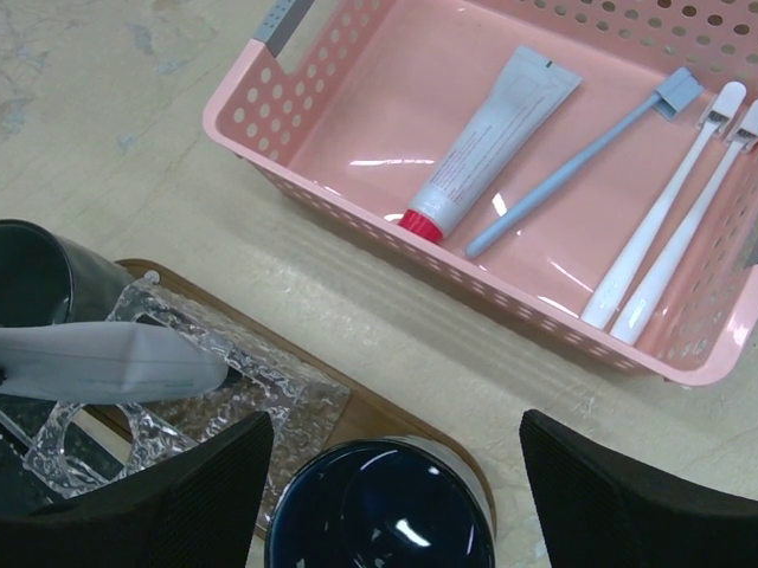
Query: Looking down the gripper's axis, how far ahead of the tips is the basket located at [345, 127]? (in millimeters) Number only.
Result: 266
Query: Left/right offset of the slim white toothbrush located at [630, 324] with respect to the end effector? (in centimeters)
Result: right 13.6
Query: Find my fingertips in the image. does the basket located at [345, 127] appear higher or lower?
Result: higher
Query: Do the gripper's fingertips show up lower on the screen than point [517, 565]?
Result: no
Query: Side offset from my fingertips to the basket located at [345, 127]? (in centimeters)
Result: left 3.7
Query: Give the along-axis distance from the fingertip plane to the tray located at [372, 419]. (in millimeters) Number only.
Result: 83
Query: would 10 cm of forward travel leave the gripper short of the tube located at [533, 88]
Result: yes
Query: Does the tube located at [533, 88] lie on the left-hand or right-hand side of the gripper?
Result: right
